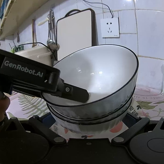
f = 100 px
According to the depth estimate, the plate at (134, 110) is 0.199 m from the camera.
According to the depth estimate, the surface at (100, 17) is 0.399 m from the camera.
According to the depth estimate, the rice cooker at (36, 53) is 0.541 m from the camera.
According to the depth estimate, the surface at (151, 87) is 0.364 m from the camera.
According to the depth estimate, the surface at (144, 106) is 0.261 m from the camera.
